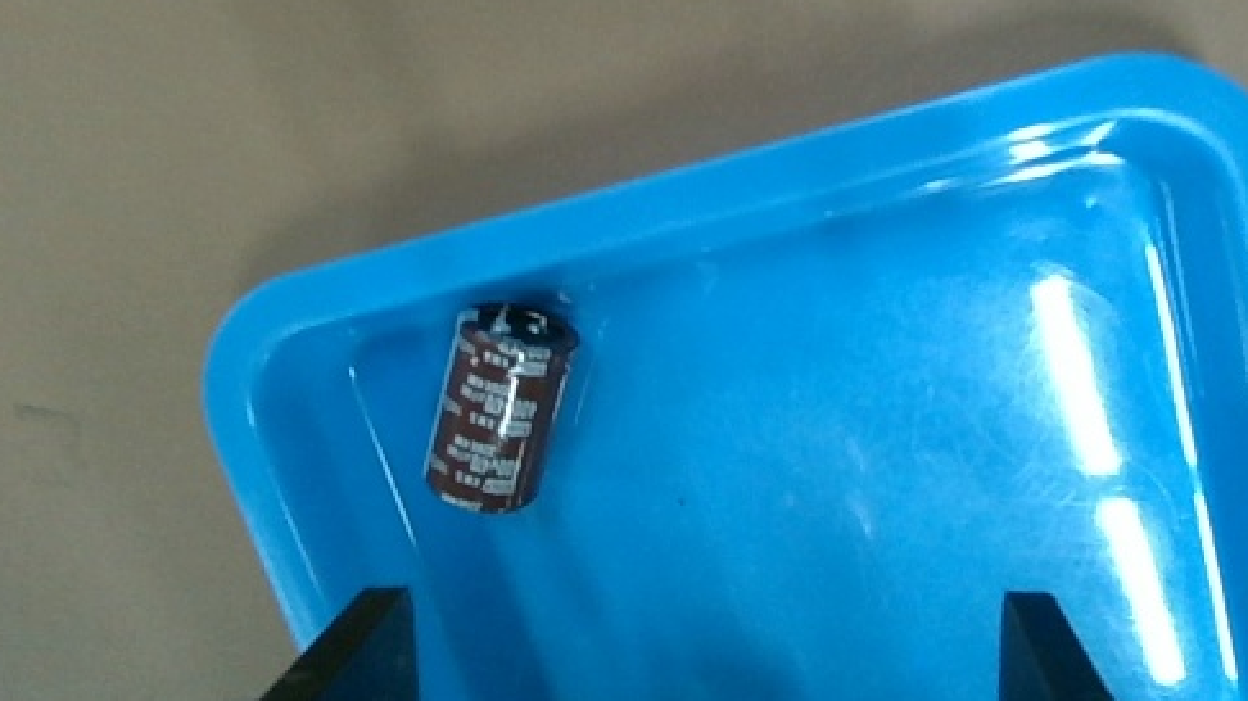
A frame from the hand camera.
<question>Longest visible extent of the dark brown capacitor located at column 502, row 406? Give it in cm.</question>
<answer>5.1 cm</answer>
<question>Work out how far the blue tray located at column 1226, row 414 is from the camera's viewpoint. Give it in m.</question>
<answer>0.240 m</answer>
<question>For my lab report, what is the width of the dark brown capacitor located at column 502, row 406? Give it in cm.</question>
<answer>2.7 cm</answer>
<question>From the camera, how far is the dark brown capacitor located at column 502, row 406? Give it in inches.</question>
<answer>9.4 in</answer>
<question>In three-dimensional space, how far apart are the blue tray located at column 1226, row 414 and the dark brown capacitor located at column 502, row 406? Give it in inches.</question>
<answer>6.9 in</answer>
